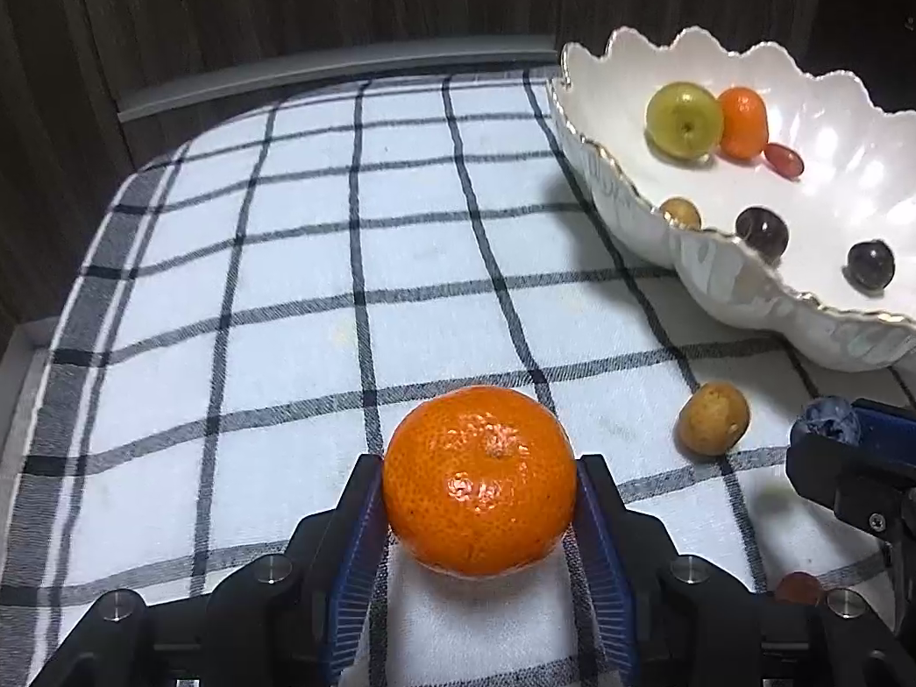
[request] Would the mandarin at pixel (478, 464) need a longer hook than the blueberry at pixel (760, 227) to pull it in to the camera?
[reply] No
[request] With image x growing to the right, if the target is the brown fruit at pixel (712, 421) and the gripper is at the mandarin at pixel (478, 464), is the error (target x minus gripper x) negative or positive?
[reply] Positive
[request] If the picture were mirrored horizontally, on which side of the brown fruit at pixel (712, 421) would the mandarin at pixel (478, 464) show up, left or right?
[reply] Right
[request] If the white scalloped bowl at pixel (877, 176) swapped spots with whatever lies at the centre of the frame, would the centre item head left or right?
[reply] Right
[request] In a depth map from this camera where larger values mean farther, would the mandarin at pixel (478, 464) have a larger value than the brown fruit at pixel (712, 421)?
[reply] No
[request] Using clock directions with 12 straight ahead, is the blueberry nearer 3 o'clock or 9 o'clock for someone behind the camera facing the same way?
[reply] 3 o'clock
